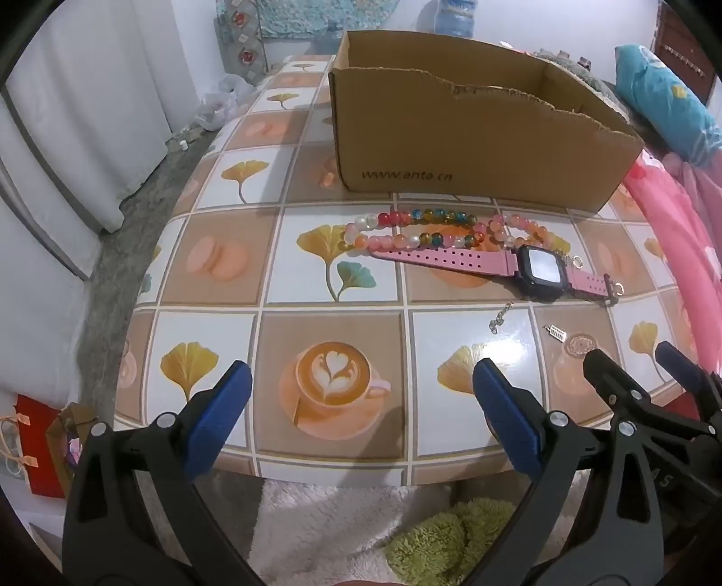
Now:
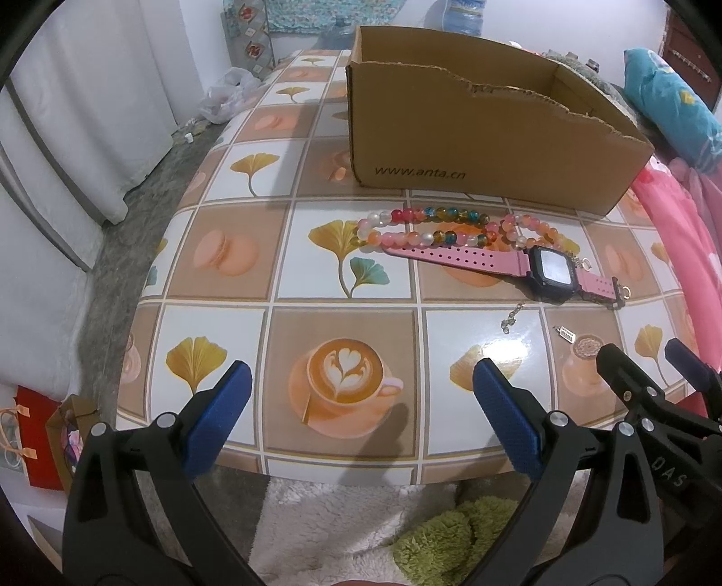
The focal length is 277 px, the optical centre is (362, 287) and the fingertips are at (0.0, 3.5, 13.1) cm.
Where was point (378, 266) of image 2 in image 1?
[365, 270]
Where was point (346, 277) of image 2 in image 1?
[333, 281]
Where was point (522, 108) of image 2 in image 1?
[508, 108]
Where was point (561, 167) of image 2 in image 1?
[549, 165]
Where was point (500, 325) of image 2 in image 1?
[488, 325]
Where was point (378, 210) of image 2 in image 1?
[365, 214]
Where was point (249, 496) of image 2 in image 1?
[248, 502]
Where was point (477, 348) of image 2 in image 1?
[465, 349]
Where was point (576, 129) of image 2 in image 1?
[563, 127]
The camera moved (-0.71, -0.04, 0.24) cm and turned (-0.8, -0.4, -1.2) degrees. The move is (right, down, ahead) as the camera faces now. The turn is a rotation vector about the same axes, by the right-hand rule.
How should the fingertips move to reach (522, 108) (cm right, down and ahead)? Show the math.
Match in image 1: (508, 108)
Lens distortion: too large to triangulate
Estimated depth ≈ 14.1 cm
Right of the camera ≈ 11.3 cm
Down from the camera ≈ -12.6 cm
From the fingertips = (right, down, depth) - fingertips = (11.3, -12.6, 14.1) - (0.0, 3.5, 13.1) = (11.3, -16.1, 1.0) cm
Would closing now pinch that exact spot? no
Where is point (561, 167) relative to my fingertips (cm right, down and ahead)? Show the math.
Match in image 1: (549, 165)
Lens distortion: too large to triangulate
Estimated depth ≈ 18.1 cm
Right of the camera ≈ 17.5 cm
Down from the camera ≈ -10.6 cm
From the fingertips = (right, down, depth) - fingertips = (17.5, -10.6, 18.1) - (0.0, 3.5, 13.1) = (17.5, -14.1, 5.0) cm
Would closing now pinch that exact spot? no
